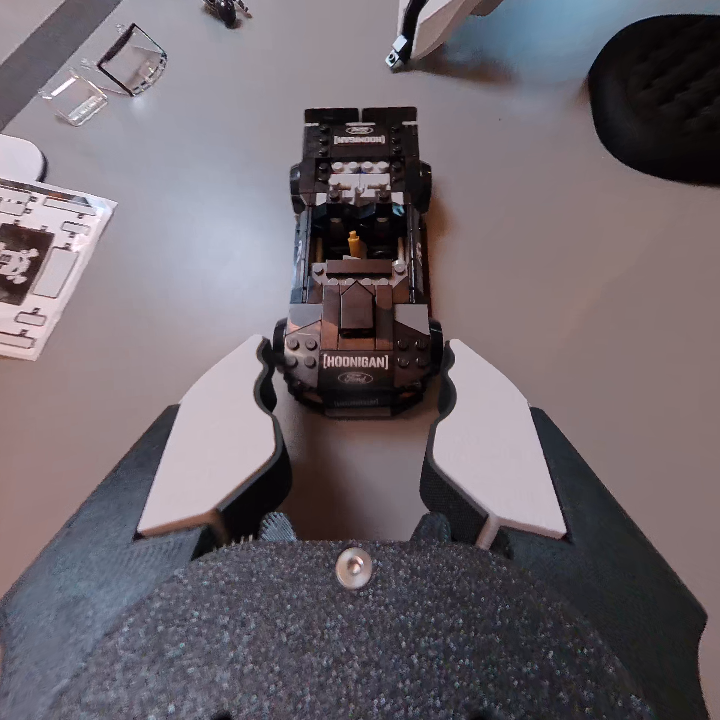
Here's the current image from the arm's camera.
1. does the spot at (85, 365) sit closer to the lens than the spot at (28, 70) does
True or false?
true
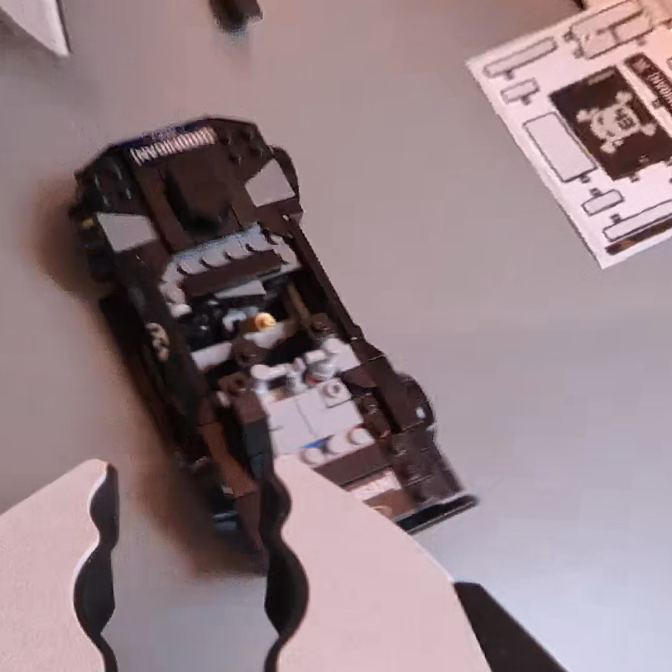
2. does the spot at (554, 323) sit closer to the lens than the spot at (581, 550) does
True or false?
false
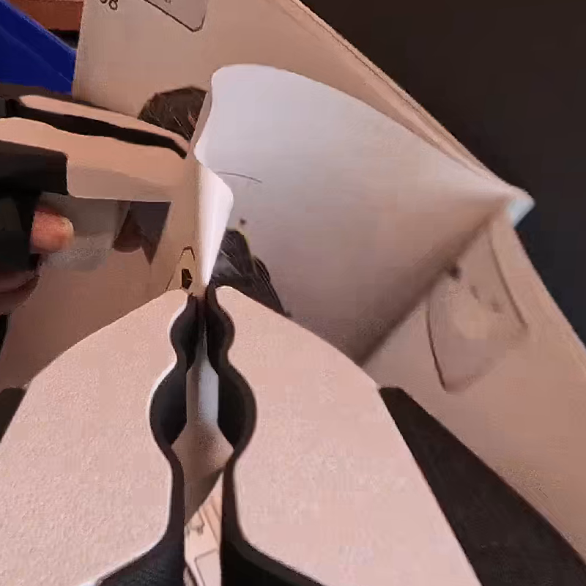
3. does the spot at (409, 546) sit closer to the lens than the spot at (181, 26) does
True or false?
true
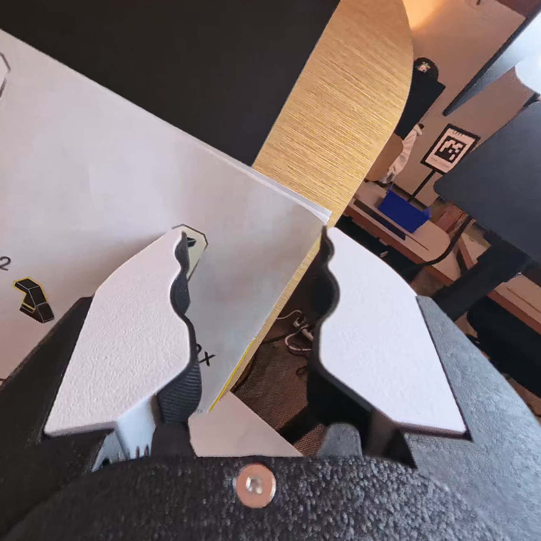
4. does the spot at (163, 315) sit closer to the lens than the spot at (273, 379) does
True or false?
true
